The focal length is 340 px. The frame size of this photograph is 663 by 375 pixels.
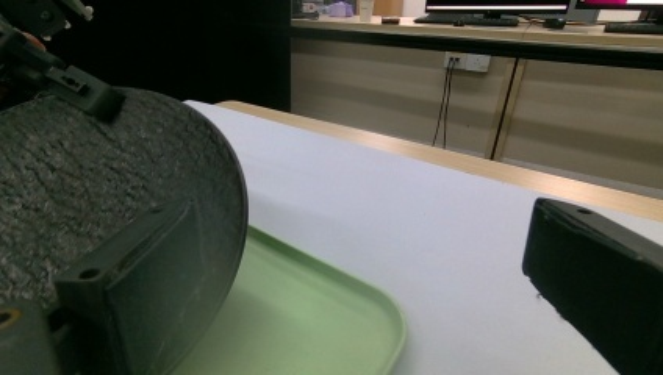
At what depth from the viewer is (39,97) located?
225mm

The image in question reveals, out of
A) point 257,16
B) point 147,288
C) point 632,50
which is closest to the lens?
point 147,288

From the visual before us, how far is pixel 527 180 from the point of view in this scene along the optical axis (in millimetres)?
444

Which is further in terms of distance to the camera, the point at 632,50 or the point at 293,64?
the point at 293,64

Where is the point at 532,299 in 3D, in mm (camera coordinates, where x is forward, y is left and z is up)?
(242, -145, -81)

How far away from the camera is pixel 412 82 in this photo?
5.071 ft

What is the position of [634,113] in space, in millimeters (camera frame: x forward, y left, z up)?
(1191, -1069, 261)

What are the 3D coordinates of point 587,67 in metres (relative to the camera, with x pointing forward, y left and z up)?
(1.200, -0.912, 0.425)

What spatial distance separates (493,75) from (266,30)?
93.0 cm

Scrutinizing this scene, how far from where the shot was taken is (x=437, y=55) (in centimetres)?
144.3

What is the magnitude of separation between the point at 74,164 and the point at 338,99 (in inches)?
64.76

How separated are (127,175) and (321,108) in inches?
67.32

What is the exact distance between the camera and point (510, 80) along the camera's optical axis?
1339mm

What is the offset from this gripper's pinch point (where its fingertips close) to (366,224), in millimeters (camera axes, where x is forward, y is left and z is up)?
(209, -25, -28)

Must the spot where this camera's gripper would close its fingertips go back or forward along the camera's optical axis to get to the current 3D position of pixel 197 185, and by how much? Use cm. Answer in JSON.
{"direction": "forward", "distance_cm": 9.5}

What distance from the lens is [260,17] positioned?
131.8cm

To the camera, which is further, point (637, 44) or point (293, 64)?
point (293, 64)

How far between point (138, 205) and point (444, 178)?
0.317 metres

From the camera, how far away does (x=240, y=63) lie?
4.254 ft

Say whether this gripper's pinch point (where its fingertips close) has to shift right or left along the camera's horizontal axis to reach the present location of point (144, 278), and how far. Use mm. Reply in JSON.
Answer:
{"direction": "left", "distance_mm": 42}

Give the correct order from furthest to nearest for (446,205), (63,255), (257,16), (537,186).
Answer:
(257,16) → (537,186) → (446,205) → (63,255)

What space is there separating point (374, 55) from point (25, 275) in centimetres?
159.1

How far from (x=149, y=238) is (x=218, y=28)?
1.296 m

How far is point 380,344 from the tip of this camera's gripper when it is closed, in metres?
0.135

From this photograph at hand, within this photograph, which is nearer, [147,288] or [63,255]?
[147,288]

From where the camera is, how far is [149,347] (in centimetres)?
6.2

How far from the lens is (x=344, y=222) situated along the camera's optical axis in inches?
12.77
